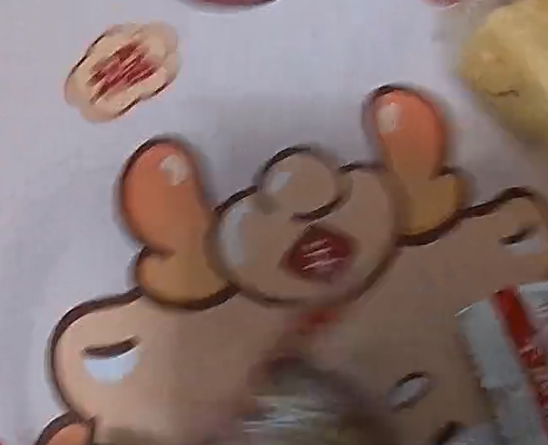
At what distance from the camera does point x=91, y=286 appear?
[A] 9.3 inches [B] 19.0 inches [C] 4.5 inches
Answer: [C]
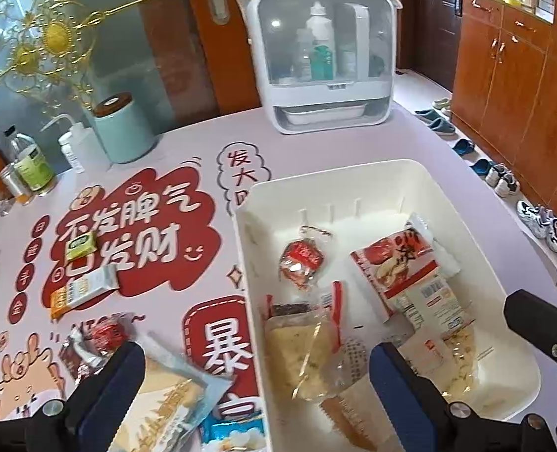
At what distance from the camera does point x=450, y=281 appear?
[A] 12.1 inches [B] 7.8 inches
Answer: [A]
